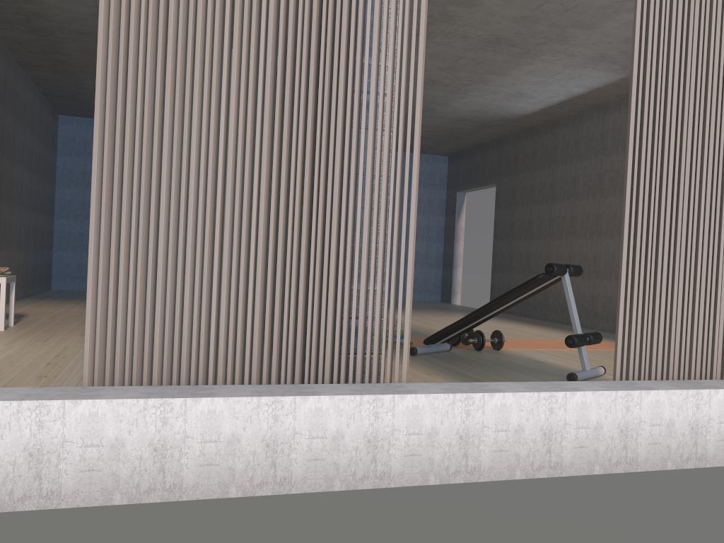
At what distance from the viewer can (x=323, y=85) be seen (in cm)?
221

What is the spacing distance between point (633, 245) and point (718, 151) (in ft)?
1.95

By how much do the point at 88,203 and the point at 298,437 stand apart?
9.24 metres

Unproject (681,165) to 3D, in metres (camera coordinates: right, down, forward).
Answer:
(1.36, -0.45, 2.66)

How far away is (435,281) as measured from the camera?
11910 millimetres

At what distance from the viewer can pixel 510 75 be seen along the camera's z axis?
671 centimetres

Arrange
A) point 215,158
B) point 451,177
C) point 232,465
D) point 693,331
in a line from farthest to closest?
1. point 451,177
2. point 693,331
3. point 215,158
4. point 232,465

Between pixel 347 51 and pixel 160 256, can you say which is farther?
pixel 347 51

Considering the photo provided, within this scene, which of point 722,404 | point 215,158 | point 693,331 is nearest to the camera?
point 215,158

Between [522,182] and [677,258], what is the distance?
6.89m

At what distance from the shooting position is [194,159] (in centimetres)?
207

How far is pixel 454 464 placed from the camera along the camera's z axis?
7.07ft

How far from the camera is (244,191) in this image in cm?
212

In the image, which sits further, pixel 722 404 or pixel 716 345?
pixel 716 345

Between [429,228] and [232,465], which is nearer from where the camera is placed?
[232,465]

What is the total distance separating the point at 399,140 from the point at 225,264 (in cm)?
77

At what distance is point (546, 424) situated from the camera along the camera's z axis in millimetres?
2260

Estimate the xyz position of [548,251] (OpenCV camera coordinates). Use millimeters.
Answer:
(2573, -278, 8660)

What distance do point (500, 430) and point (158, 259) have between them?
4.29 ft

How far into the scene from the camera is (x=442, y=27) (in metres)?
5.47

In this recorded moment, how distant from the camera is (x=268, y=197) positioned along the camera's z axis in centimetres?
217

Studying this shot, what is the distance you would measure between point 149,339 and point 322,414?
0.62 metres

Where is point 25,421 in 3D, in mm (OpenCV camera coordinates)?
(-941, 420, 1755)
